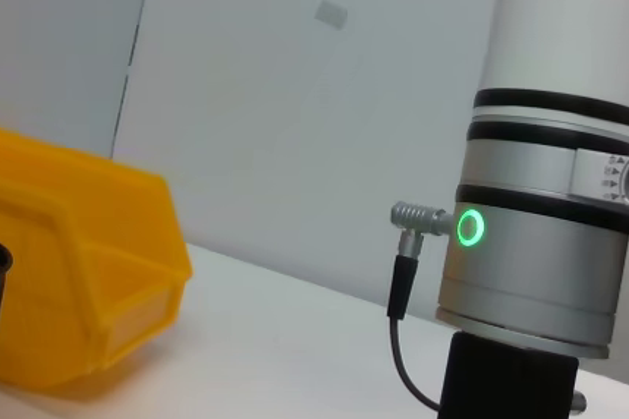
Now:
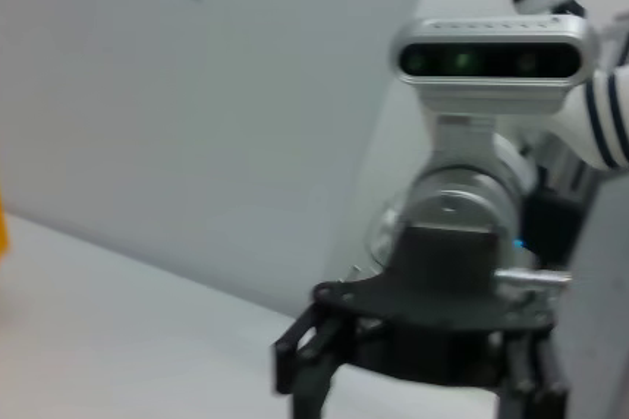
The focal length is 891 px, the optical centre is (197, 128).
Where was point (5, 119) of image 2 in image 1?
[170, 155]
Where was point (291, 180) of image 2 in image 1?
[448, 194]
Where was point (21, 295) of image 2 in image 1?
[204, 316]
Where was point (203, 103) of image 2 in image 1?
[354, 125]
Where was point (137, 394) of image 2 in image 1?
[321, 404]
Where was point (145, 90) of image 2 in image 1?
[298, 117]
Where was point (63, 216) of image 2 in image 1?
[231, 241]
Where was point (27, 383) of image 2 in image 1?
[221, 395]
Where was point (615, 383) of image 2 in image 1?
out of view
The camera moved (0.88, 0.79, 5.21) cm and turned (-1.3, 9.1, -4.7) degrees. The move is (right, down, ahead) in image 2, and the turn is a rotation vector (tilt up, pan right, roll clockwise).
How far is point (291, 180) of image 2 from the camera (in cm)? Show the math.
Match in image 1: (448, 194)
Lens distortion: small
Without the rotation = (448, 194) rotated by (1.3, -9.1, 4.7) degrees = (295, 186)
Shift in y = 186 - 180 = 6 px, too small to triangulate
Depth ≈ 81.6 cm
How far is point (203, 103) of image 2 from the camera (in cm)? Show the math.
Match in image 1: (354, 125)
Lens distortion: small
Without the rotation = (354, 125) rotated by (1.3, -9.1, 4.7) degrees = (212, 112)
Shift in x = 212 - 203 = 9 px, too small to triangulate
Depth ≈ 82.7 cm
